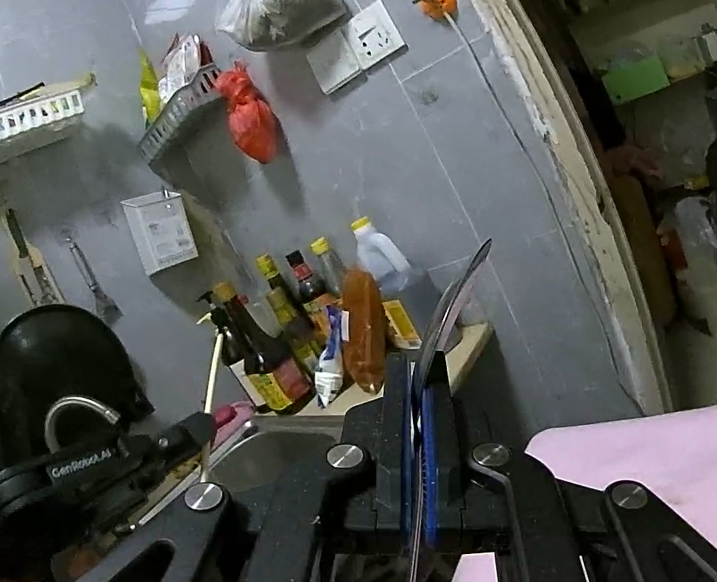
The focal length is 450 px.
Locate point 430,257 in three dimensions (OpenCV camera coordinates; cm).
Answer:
(12.0, -5.6, 75.0)

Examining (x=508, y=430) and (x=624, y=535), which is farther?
(x=508, y=430)

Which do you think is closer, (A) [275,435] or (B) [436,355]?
(B) [436,355]

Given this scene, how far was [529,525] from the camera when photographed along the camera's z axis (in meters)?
0.062

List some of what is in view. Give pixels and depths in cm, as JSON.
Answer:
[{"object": "bottles", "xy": [291, 325], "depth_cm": 86.8}]

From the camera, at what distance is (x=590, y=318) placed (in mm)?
642

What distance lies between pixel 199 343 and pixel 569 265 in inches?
29.28

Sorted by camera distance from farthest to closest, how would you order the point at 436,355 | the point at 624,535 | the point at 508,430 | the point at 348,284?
the point at 508,430 > the point at 348,284 > the point at 436,355 > the point at 624,535

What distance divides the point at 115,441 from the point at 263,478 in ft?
2.299

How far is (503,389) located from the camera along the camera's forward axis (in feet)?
2.619

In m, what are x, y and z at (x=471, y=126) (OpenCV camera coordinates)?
(0.160, -0.235, 0.605)

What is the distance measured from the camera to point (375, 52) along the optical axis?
2.031 feet

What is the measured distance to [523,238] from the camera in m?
0.644

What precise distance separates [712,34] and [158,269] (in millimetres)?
1904

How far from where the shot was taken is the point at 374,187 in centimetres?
74.5

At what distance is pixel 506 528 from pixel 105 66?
45.48 inches

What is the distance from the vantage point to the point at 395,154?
2.277ft

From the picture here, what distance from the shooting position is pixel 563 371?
71.1 centimetres
